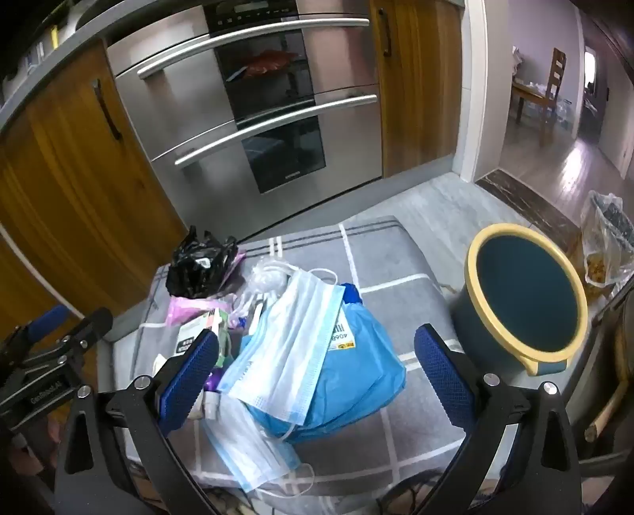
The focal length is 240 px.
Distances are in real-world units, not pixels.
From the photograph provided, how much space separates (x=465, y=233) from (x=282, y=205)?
57.6cm

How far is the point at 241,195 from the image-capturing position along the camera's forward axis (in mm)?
552

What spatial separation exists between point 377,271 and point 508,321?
37.0 centimetres

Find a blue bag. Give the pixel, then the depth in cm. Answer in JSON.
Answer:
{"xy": [357, 369], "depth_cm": 23.9}

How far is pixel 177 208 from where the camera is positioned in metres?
0.483

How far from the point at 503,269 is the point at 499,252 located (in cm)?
5.7

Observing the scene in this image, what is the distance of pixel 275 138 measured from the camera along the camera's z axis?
49.8cm

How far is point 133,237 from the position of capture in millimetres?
457

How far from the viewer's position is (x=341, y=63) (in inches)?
16.96

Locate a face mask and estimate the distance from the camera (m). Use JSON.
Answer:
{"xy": [293, 357], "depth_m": 0.224}

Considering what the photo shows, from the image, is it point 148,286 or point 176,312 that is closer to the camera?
point 176,312

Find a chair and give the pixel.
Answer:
[553,87]

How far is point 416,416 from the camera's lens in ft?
0.730

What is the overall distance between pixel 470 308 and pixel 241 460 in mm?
362

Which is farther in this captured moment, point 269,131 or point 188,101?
point 269,131

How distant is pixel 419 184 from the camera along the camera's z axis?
86.7 cm

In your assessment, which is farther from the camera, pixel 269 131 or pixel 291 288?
pixel 269 131

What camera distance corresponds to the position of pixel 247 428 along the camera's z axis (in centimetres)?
23.6

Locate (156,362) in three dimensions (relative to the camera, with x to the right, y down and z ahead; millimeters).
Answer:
(-207, 130, 246)

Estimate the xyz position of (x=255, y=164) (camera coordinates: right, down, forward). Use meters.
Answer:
(-0.142, -0.224, 0.518)
